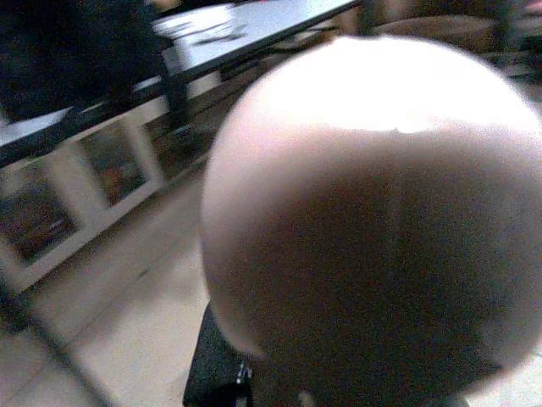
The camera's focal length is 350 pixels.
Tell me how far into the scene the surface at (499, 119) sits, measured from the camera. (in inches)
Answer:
3
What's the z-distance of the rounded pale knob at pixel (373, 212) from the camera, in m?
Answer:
0.06
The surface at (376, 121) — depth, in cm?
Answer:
7
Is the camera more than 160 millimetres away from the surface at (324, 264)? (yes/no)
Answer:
No.
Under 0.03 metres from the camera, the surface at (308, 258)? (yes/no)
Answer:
No.
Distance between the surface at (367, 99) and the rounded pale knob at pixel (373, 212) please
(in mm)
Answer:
24
